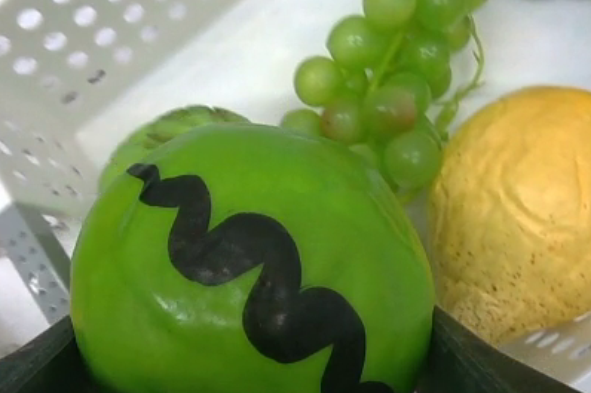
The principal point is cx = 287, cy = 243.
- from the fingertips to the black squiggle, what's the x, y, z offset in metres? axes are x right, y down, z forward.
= (0.007, -0.006, -0.051)
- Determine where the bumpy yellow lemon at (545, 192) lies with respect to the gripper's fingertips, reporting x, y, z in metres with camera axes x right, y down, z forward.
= (0.081, -0.035, 0.019)
